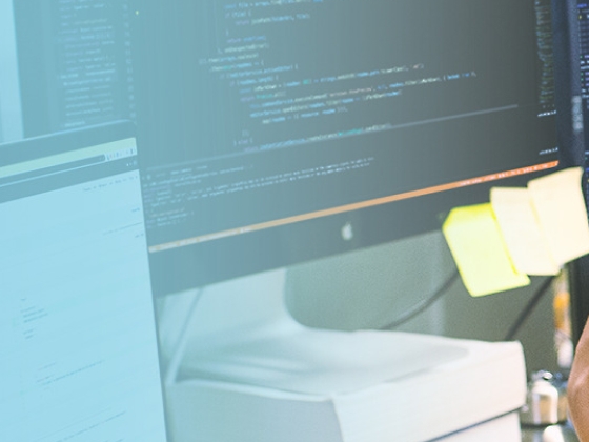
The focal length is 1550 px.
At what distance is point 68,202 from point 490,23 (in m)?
0.59

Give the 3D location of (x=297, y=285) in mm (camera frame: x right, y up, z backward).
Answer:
(3, -55, -1348)

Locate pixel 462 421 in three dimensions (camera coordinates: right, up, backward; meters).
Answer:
(0.14, -0.16, -1.27)

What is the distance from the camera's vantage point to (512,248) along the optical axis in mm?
1423

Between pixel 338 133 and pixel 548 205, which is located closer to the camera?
pixel 338 133

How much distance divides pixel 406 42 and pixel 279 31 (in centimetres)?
24

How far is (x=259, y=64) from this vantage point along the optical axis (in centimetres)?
109

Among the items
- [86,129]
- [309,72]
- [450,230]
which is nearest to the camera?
[86,129]

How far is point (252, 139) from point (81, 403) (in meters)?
0.35

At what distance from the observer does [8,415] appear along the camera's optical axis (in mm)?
660

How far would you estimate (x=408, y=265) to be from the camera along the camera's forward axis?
1.46 meters

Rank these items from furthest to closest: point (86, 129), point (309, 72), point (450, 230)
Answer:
point (450, 230)
point (309, 72)
point (86, 129)

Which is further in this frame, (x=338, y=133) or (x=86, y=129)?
(x=338, y=133)

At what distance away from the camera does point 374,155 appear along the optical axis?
1249 millimetres

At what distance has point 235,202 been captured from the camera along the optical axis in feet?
3.72

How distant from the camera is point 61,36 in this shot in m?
0.55

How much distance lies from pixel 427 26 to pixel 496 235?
0.24 m

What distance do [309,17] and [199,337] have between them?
28 centimetres

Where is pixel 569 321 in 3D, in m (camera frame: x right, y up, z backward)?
(0.27, -0.10, -1.50)

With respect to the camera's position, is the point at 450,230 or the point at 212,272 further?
the point at 450,230

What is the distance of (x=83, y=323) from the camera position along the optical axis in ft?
2.70

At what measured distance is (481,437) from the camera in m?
1.29

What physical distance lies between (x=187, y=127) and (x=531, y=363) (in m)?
0.68
